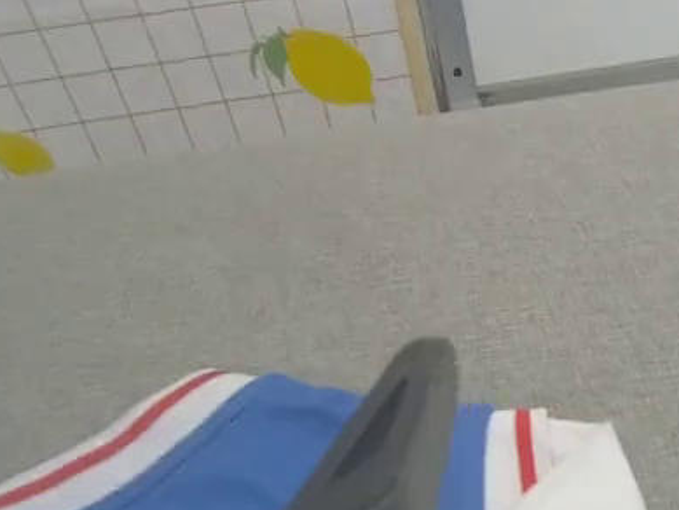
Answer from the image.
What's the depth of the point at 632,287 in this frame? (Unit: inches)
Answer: ~12 in
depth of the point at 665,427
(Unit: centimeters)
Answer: ~24 cm
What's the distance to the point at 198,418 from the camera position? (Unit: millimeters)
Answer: ~280 mm
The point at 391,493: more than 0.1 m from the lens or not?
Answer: nope
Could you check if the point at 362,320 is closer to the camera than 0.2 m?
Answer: nope
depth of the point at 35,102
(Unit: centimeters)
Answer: ~99 cm
